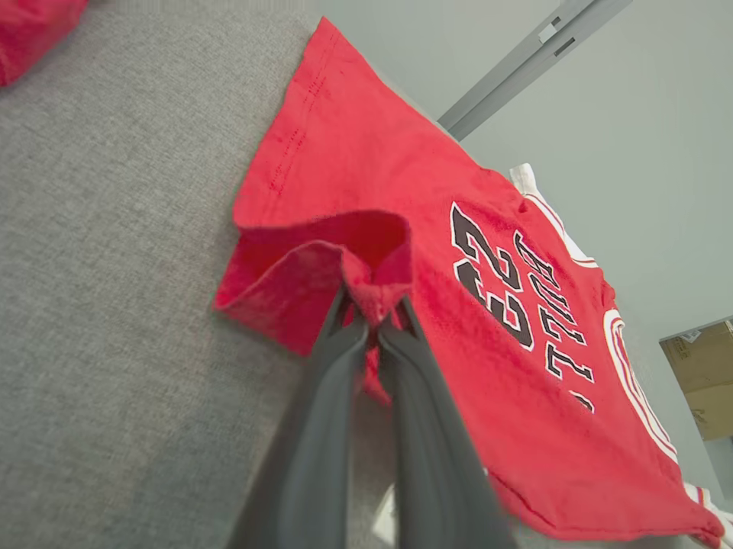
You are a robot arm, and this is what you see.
How far into the scene is the surface at (466, 349), counting from the camera (millimetres)?
197

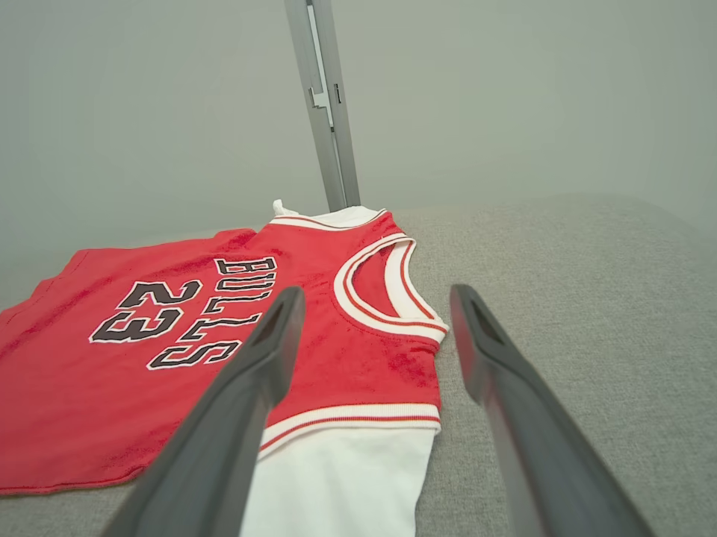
How far into the scene is the surface at (116, 133), counting from the camera (millimetres)?
676

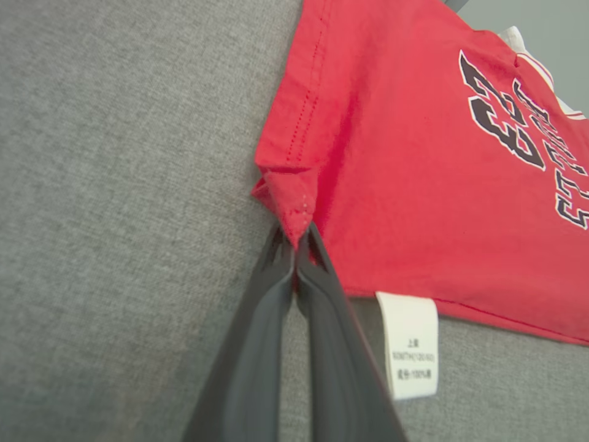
How far into the scene is the surface at (59, 19), counting from the camera (millimetres)?
89

